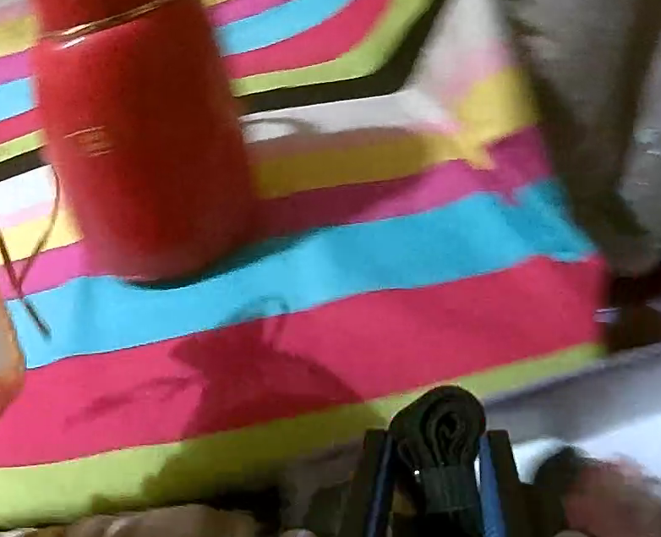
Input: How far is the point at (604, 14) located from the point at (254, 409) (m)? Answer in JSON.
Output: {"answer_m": 0.621}
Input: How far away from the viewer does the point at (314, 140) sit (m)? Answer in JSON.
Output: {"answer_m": 0.421}
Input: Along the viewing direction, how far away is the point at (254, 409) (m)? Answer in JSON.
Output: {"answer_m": 0.262}
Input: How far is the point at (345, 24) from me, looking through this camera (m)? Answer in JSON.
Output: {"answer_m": 0.526}
